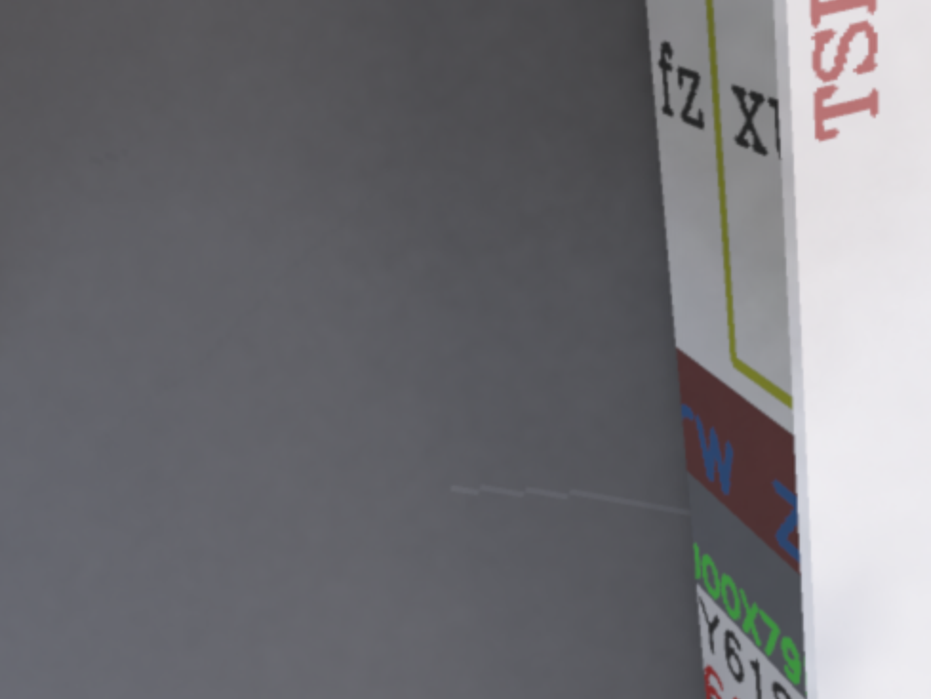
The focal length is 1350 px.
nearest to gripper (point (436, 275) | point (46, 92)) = Point (436, 275).
